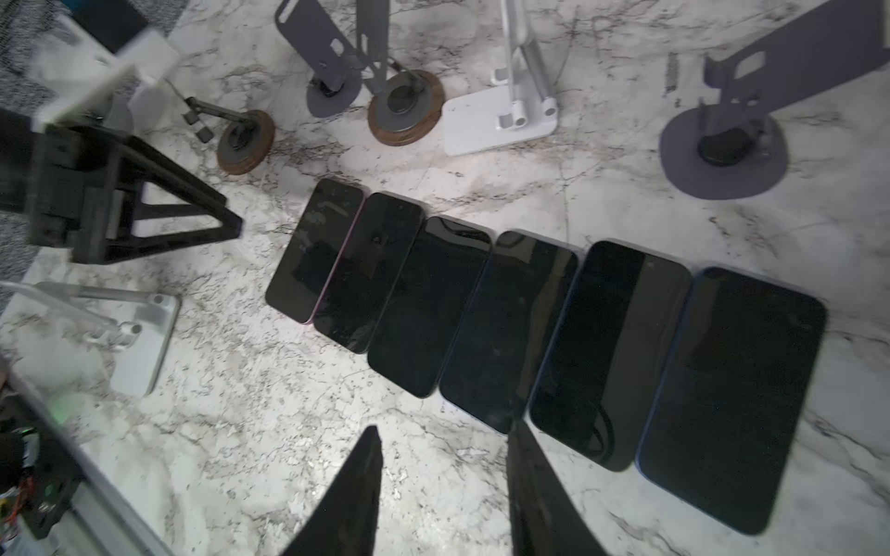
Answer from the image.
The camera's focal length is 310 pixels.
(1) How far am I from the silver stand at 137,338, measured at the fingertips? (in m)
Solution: 0.404 m.
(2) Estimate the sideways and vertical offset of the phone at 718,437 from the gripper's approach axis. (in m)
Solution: 0.184 m right and 0.092 m down.
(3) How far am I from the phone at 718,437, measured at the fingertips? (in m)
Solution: 0.216 m.
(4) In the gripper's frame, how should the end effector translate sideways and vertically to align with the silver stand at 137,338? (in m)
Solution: 0.318 m left and 0.132 m down.
